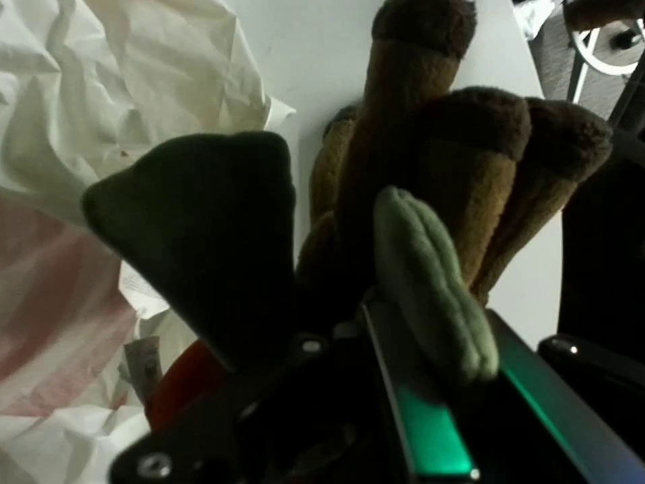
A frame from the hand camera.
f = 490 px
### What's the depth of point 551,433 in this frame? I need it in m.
About 0.084 m from the camera.

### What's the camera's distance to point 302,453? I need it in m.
I'd say 0.116 m.

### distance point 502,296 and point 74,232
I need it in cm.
About 33.1 cm apart.

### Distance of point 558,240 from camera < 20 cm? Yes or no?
no

